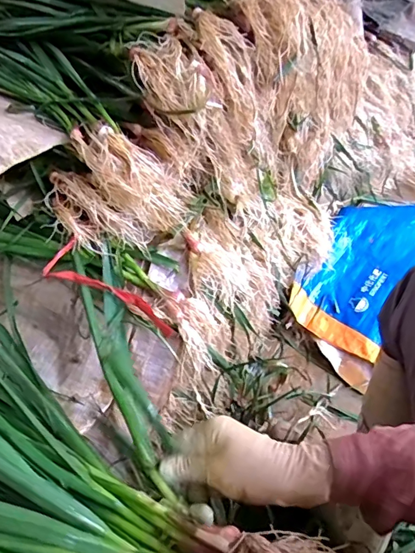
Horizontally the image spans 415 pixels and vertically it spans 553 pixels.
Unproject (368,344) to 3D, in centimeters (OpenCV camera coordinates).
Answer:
(30.5, 12.9, 83.5)

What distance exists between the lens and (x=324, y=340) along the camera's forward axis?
0.855 m

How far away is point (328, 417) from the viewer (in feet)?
2.576

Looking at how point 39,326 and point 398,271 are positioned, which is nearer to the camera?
point 39,326

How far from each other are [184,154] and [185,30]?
5.48 inches

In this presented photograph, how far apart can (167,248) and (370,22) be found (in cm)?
79.5

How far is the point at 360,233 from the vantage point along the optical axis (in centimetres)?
95.6

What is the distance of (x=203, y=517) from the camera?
34.4 cm

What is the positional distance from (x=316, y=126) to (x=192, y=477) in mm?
538

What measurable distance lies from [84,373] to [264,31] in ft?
1.539

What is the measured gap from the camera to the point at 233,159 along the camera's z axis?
0.593 m

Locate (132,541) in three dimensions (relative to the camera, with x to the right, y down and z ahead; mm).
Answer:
(-58, 204, 337)

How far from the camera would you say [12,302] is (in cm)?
56.9

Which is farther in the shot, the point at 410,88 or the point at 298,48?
the point at 410,88

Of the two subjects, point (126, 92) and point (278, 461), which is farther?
point (126, 92)

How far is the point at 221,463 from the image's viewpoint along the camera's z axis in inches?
13.90

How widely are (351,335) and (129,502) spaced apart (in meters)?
0.603

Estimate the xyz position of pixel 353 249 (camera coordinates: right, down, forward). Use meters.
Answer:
(0.315, -0.059, 0.947)

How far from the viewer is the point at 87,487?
1.152 ft

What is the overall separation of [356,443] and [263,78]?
437 mm

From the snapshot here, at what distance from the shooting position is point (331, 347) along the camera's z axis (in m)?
0.851

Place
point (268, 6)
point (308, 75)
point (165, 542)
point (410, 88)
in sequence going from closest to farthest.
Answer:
point (165, 542), point (268, 6), point (308, 75), point (410, 88)

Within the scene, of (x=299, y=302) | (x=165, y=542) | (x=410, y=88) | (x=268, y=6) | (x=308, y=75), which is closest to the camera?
(x=165, y=542)
